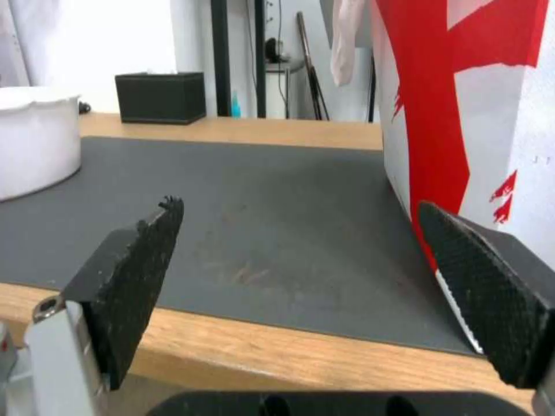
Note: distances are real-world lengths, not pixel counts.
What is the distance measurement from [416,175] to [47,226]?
39.6 cm

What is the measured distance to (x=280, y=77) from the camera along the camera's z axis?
186.3 centimetres

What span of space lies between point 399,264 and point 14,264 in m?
0.372

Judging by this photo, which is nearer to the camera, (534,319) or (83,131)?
(534,319)

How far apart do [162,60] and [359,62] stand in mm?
2289

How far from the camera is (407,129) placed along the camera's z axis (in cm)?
22.6

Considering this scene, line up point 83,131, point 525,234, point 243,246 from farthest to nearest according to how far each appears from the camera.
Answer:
point 83,131 → point 243,246 → point 525,234

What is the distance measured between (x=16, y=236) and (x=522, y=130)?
0.457 meters

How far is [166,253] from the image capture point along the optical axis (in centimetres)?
10.7

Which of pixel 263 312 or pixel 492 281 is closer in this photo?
pixel 492 281

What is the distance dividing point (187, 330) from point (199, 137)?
48.5 cm

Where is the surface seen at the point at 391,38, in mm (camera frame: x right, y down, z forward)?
(93, -101, 227)

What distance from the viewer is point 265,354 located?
0.638 ft

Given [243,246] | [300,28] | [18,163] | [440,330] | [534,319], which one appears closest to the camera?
[534,319]

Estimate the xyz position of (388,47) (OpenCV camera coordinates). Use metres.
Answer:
(0.094, -0.099, 0.235)

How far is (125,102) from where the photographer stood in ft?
2.489

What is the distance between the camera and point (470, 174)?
0.180 meters

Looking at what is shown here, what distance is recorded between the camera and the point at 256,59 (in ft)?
4.627

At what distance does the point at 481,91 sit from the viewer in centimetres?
16.6

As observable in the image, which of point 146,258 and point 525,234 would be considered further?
point 525,234

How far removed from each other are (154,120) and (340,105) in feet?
7.943

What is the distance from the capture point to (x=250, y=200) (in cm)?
37.4

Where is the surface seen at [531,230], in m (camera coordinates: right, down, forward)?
(0.153, 0.012, 0.168)
